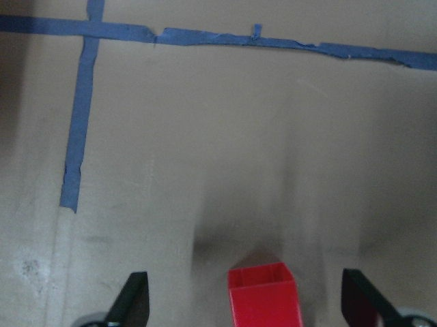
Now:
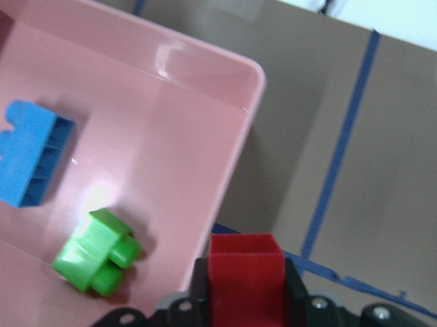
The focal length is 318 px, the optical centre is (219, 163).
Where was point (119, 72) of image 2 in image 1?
out of view
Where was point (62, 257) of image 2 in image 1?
out of view
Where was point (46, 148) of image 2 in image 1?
out of view
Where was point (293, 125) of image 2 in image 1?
out of view
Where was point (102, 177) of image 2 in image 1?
out of view
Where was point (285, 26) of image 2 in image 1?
out of view
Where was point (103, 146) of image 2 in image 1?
out of view
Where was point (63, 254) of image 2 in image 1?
out of view
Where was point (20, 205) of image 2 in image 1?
out of view
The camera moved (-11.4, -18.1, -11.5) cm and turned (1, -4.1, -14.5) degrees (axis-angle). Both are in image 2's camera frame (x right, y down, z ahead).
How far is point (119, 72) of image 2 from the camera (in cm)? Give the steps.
In image 1: out of view, so can't triangulate
Depth ≈ 33.2 cm
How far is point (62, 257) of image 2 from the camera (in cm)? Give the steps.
In image 1: out of view, so can't triangulate
Depth ≈ 29.2 cm
